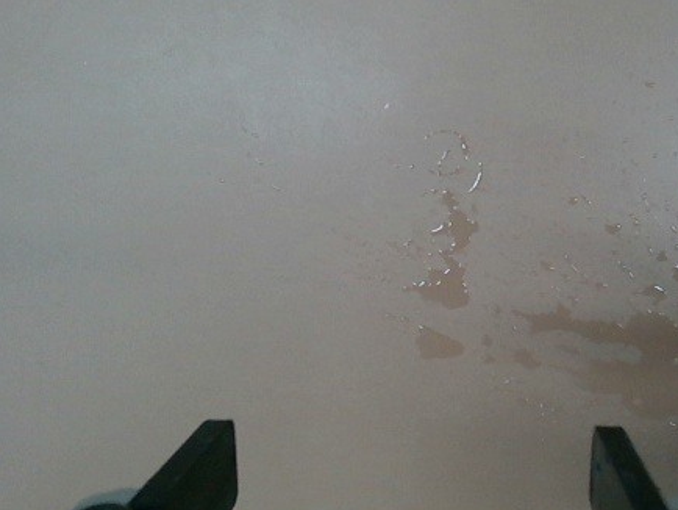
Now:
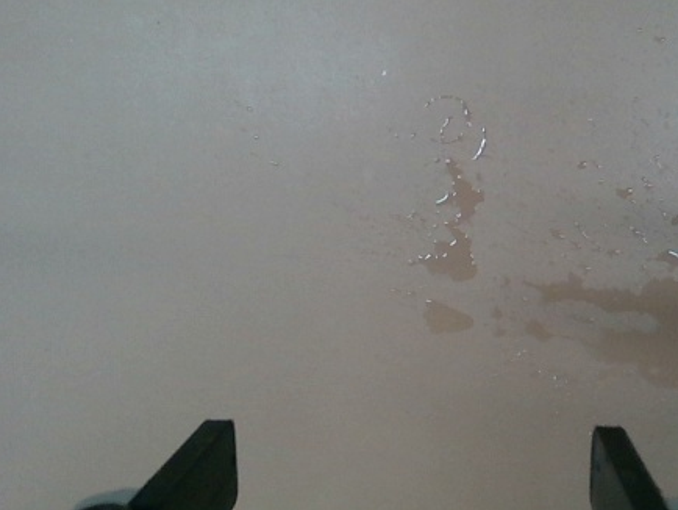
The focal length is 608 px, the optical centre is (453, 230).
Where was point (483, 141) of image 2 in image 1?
[479, 174]
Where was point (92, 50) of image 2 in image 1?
[106, 73]
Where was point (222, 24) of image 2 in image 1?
[233, 53]
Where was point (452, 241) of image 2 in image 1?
[446, 270]
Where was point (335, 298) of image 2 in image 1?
[330, 321]
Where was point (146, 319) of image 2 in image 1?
[142, 336]
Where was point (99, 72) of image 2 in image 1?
[110, 94]
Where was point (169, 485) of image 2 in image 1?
on the gripper
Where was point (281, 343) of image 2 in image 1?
[275, 363]
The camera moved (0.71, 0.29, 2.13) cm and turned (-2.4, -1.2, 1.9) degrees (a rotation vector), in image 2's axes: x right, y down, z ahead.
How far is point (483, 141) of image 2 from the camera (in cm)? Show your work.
In image 1: (479, 174)
Lens distortion: small
Corrected for the turn = (479, 174) rotated by (2.4, 1.2, -1.9) degrees = (490, 147)
Shift in x = 490 - 483 = 7 px, too small to triangulate
Depth by eye ≈ 58.0 cm
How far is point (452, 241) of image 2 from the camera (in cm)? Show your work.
In image 1: (446, 270)
Lens distortion: small
Corrected for the turn = (446, 270) rotated by (2.4, 1.2, -1.9) degrees = (460, 244)
Shift in x = 460 - 452 = 8 px, too small to triangulate
Depth by eye ≈ 59.6 cm
